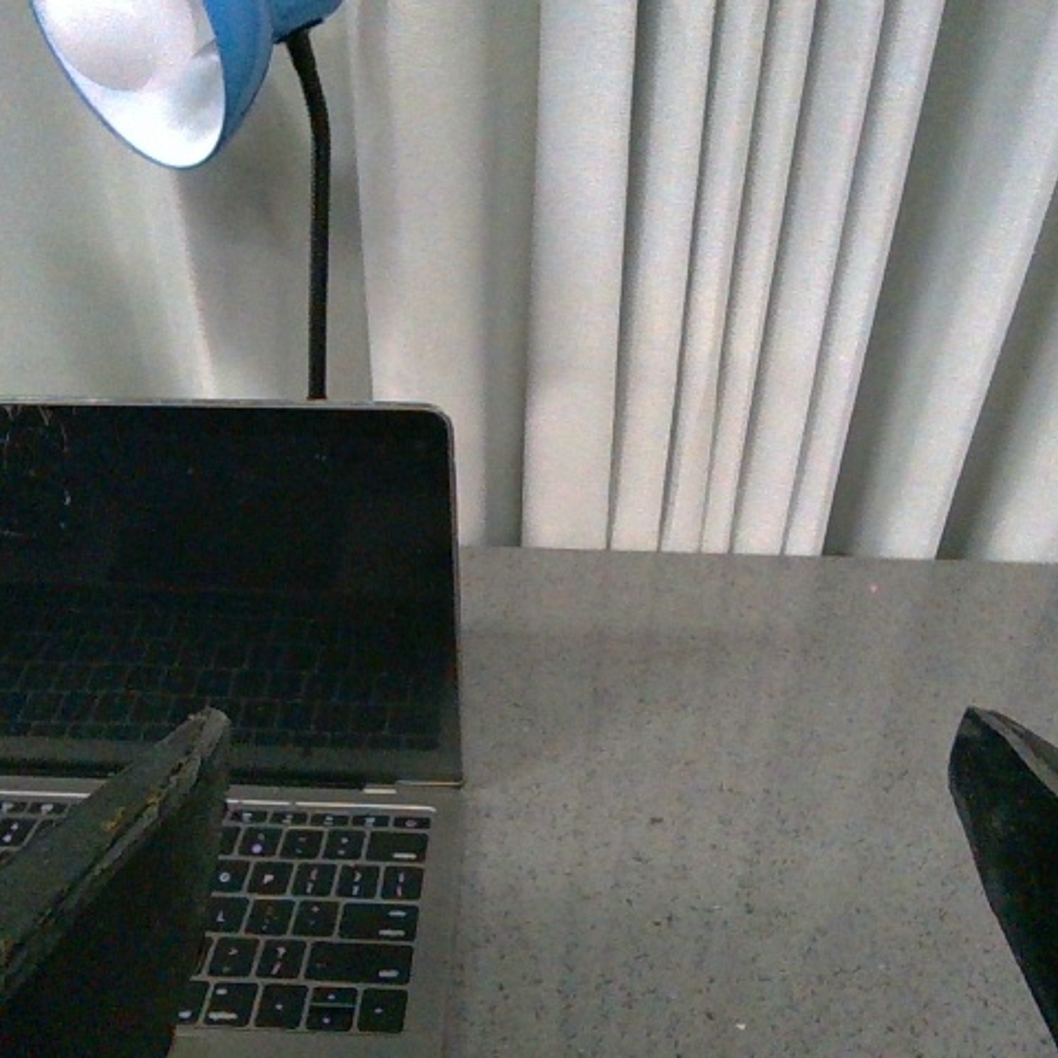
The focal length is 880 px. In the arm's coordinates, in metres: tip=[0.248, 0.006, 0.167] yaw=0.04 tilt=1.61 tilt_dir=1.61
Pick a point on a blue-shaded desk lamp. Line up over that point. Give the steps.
Blue-shaded desk lamp: pixel (168, 71)
Spot straight below the gripper: below the image
Offset right in the image ≈ -0.150 m
Offset up in the image ≈ 0.333 m
Image right, in the arm's axes = (cos(yaw), sin(yaw)) = (cos(0.04), sin(0.04)) = (0.999, 0.040)
Image up, in the arm's axes = (-sin(yaw), cos(yaw)) = (-0.040, 0.999)
Move = offset right × image right + offset up × image up = -0.150 × (0.999, 0.040) + 0.333 × (-0.040, 0.999) = (-0.163, 0.327) m
Target = tip + move = (0.248, 0.006) + (-0.163, 0.327) = (0.085, 0.333) m
Distance to move = √((-0.163)² + 0.327²) = 0.365 m
Lined up to begin with (within 0.02 m)? 0.365 ≥ 0.02, so no
